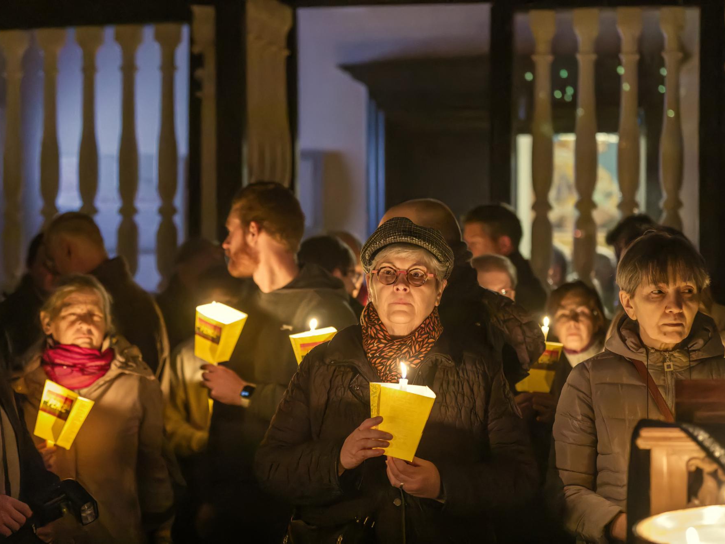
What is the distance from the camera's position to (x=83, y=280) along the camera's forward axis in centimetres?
359

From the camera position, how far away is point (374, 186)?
844cm

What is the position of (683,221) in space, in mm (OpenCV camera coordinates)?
(2057, -322, 5873)

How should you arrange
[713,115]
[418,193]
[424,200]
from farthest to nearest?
1. [418,193]
2. [713,115]
3. [424,200]

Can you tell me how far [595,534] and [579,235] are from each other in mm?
3294

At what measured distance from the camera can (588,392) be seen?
8.24 ft

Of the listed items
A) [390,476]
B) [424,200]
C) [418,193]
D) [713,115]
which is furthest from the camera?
[418,193]

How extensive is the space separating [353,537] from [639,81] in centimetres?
604

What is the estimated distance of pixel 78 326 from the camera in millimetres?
3458

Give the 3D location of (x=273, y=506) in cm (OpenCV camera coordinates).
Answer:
(-33, 87, 341)

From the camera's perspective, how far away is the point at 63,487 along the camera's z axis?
2.80m

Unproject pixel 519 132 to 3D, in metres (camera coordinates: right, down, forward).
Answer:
(1.43, -1.28, 8.39)

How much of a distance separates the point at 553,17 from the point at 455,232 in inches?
113

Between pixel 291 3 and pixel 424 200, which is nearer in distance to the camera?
pixel 424 200

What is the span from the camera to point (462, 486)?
2371 mm

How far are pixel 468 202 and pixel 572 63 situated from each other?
1835mm

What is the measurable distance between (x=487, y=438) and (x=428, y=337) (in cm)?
32

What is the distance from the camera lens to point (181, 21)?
5.84 metres

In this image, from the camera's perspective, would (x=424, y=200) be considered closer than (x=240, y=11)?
Yes

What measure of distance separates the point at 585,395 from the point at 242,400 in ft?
4.35

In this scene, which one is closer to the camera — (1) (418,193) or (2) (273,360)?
(2) (273,360)

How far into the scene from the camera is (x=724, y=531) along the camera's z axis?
67.5 inches

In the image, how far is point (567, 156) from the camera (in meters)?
8.63
